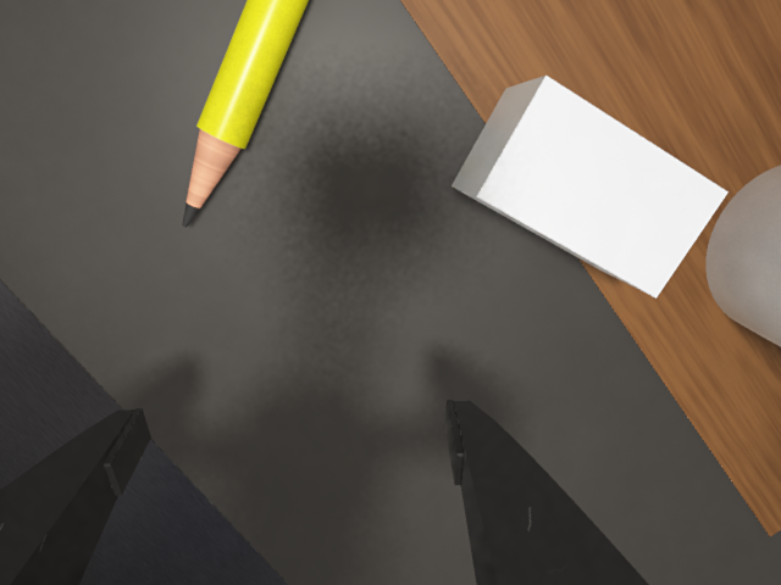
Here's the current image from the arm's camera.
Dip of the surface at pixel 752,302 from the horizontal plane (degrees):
87
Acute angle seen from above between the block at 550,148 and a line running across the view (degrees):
29
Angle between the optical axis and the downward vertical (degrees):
17
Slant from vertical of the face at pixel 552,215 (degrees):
90
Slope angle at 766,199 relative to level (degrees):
87
